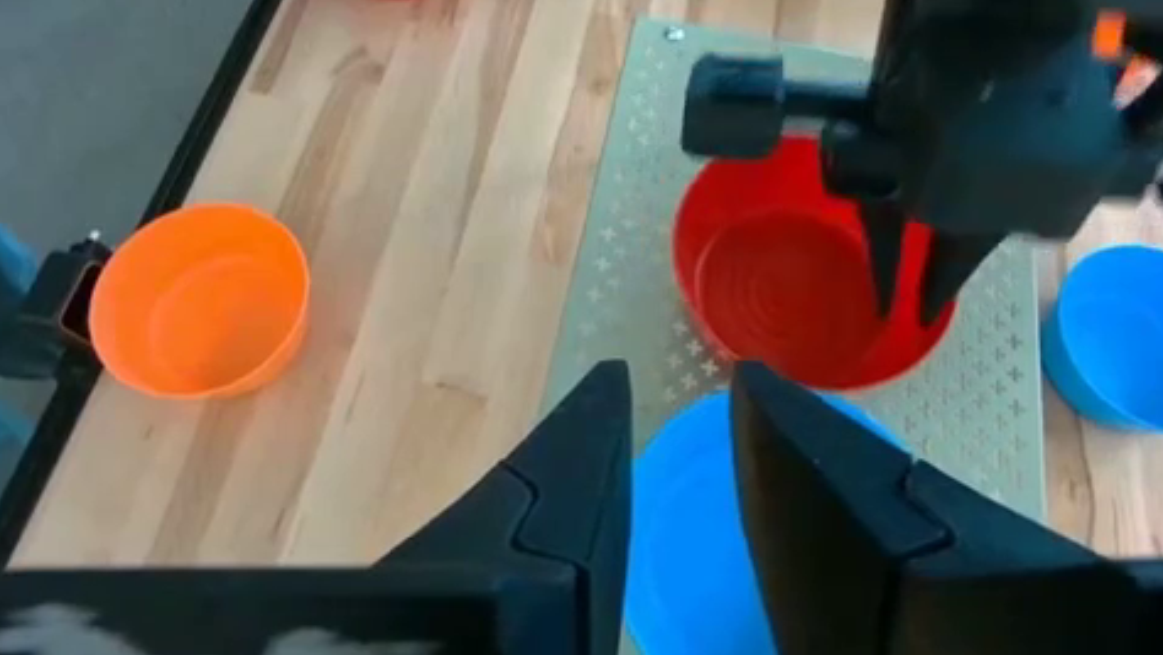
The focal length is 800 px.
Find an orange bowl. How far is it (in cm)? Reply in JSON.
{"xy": [202, 285], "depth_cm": 49.4}
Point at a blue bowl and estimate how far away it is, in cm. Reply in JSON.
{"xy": [1147, 334], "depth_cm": 51.5}
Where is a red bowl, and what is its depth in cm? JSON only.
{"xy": [803, 305], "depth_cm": 36.1}
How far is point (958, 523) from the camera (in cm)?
6.4
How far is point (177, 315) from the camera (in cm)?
48.6
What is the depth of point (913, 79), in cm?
23.4
